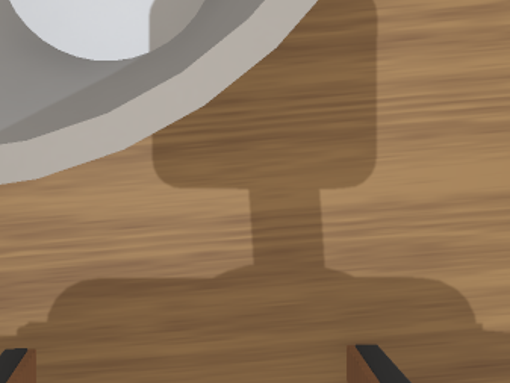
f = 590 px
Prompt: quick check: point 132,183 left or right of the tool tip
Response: Pretty sure it's left.

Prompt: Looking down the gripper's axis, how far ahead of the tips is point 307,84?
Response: 0.5 centimeters or so.

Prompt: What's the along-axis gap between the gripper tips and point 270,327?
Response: That'd be 0.7 centimeters.

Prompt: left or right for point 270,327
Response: My answer: right.

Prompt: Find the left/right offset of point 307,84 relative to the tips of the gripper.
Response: 2.7 centimeters to the right.

